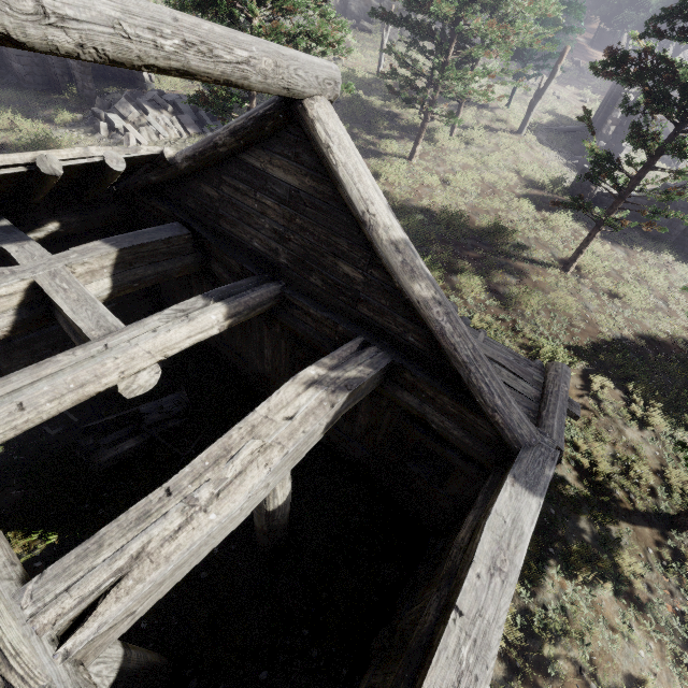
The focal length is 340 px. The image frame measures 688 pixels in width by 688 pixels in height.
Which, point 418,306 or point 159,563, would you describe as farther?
point 418,306

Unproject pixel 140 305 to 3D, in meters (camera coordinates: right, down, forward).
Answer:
(-5.43, -1.02, 9.17)

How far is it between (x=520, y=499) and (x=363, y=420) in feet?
10.4

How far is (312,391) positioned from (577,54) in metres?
70.6

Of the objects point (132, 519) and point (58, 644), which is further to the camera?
point (132, 519)

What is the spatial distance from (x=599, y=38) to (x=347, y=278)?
82.8 meters

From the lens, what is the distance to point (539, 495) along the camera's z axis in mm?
3590

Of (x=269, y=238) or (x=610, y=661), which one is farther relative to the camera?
(x=610, y=661)

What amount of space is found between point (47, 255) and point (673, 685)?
1242 cm

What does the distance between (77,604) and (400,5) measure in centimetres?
5253

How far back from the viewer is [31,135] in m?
15.8

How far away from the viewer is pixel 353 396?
4215 millimetres

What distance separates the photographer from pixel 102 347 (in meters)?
3.94

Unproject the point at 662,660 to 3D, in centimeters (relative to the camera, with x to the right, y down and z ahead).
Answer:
(582, 578, 628)

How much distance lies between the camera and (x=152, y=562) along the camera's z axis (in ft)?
8.58

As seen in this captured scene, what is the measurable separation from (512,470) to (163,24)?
517 cm

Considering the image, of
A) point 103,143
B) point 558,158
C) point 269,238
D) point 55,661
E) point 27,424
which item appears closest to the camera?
point 55,661

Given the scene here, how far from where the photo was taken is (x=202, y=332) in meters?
4.60

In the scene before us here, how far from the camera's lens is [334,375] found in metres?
4.20

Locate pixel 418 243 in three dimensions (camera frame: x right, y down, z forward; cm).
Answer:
(309, -416, 1423)

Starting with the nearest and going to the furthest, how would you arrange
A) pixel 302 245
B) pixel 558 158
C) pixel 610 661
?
pixel 302 245, pixel 610 661, pixel 558 158

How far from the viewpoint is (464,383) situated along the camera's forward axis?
4176 millimetres

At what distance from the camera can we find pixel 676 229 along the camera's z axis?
60.9ft
